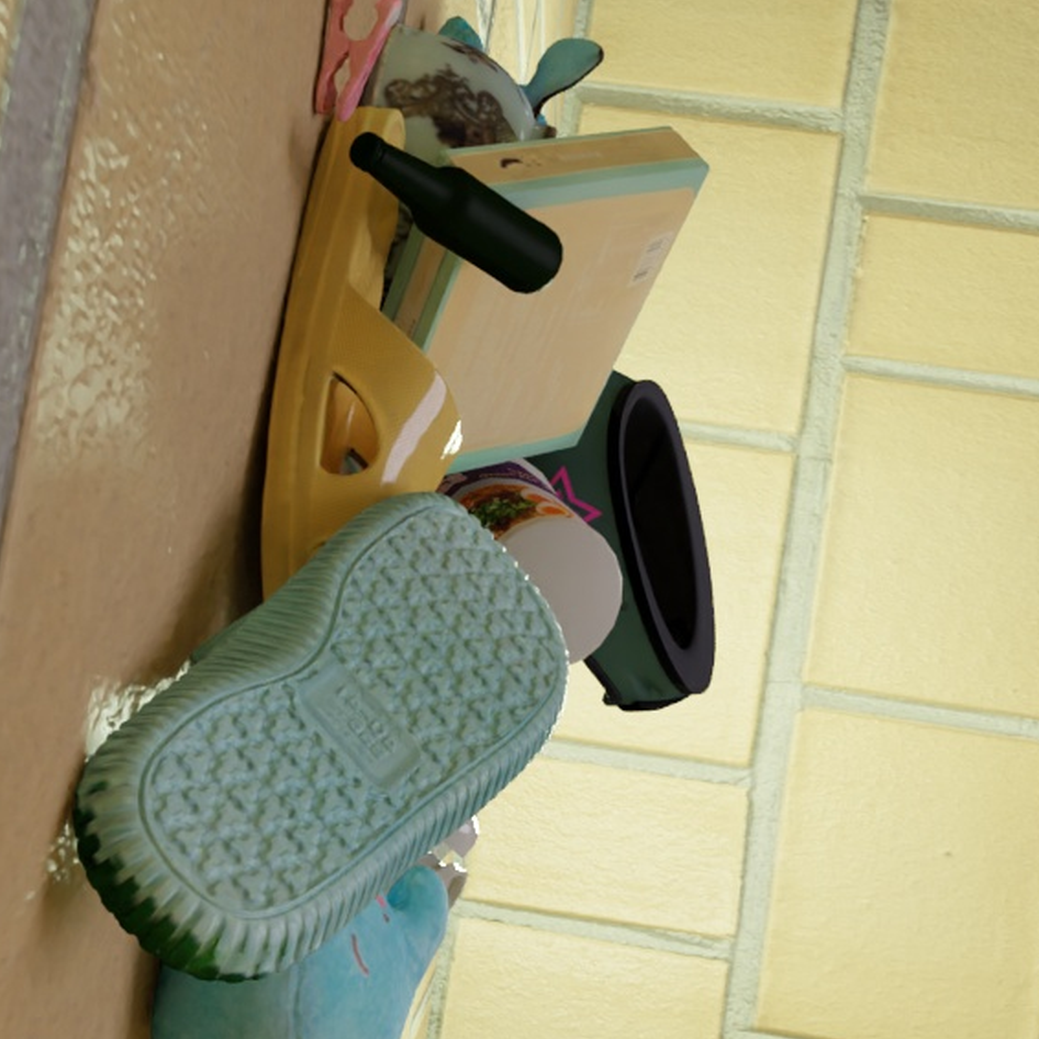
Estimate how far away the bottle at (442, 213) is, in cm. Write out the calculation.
Opposite edges: (352, 140), (556, 277)
Physical size parallel to the image plane ≈ 10.3 cm
Apparent size = √((556 − 352)² + (277 − 140)²) = 246 px
Focal length ≈ 1680 px
Depth = focal length × physical size ÷ apparent size = 1680 × 10.3 ÷ 246 = 70.3 cm
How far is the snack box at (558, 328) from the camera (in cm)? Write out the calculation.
Opposite edges: (613, 133), (448, 469)
Physical size parallel to the image plane ≈ 18.8 cm
Apparent size = √((613 − 448)² + (469 − 133)²) = 374 px
Depth = focal length × physical size ÷ apparent size = 1680 × 18.8 ÷ 374 = 84.4 cm
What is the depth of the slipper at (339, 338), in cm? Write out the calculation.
Opposite edges: (336, 119), (301, 567)
Physical size parallel to the image plane ≈ 19.4 cm
Apparent size = √((336 − 301)² + (567 − 119)²) = 449 px
Depth = focal length × physical size ÷ apparent size = 1680 × 19.4 ÷ 449 = 72.6 cm
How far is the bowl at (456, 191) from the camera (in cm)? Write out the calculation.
Opposite edges: (368, 65), (562, 258)
Physical size parallel to the image plane ≈ 14.3 cm
Apparent size = √((562 − 368)² + (258 − 65)²) = 274 px
Depth = focal length × physical size ÷ apparent size = 1680 × 14.3 ÷ 274 = 87.7 cm
